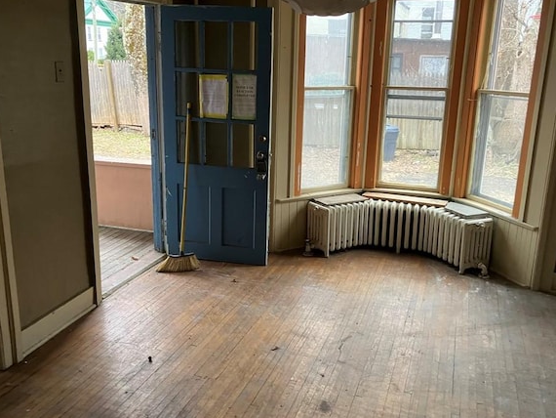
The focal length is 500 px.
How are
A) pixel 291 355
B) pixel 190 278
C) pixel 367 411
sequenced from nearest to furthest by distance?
1. pixel 367 411
2. pixel 291 355
3. pixel 190 278

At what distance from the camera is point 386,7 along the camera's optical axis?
4.42 m

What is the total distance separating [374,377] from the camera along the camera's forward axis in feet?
9.11

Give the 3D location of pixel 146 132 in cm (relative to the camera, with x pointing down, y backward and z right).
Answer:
(-86, -557, -147)

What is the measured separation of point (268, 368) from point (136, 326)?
97 cm

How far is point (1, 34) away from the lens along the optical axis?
2.49 meters

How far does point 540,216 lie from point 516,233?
27cm

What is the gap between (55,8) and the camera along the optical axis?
9.32 ft

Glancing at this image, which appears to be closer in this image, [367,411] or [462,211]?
[367,411]

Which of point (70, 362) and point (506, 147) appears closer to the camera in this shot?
point (70, 362)

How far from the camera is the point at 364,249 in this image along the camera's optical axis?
4.74m

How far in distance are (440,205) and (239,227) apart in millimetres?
1814

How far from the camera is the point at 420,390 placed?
2680 millimetres

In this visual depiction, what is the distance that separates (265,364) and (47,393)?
45.5 inches

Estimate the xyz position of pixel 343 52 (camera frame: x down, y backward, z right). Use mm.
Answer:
(-1431, -4556, 602)

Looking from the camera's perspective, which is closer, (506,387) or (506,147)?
(506,387)

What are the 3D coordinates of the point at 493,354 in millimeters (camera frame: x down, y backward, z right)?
(873, -3041, 1297)

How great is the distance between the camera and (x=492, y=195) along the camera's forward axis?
173 inches

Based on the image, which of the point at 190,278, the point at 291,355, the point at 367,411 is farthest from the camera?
the point at 190,278

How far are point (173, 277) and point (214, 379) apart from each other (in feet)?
4.67

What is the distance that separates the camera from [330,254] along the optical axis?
4.58 meters

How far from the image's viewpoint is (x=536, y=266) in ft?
12.8

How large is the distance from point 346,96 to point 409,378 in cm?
275
